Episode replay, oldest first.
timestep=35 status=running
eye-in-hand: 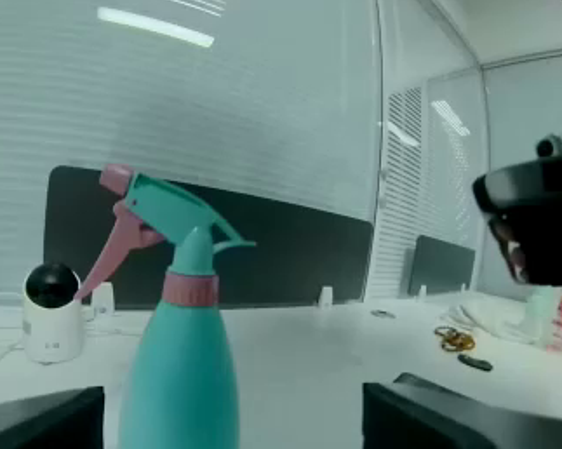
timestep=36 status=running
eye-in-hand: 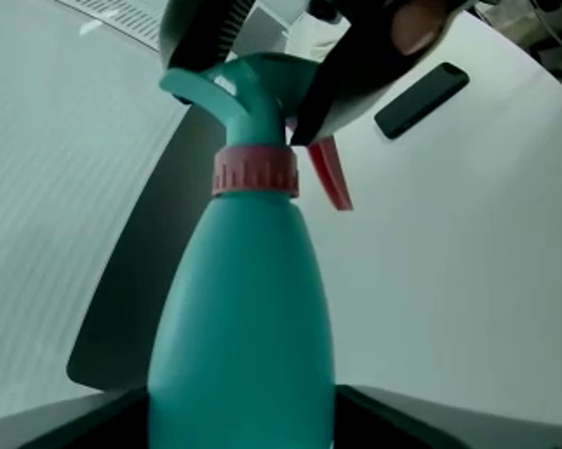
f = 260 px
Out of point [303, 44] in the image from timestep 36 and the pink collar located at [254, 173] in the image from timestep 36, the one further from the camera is point [303, 44] in the image from timestep 36.
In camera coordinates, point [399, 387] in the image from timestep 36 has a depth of 8.4 inches.
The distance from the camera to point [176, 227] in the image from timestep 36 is 18.8 inches.
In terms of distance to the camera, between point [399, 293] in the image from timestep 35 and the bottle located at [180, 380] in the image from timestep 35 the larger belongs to point [399, 293] in the image from timestep 35.
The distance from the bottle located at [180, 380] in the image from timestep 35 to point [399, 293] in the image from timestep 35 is 38.3 inches.
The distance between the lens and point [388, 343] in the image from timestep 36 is 9.7 inches.
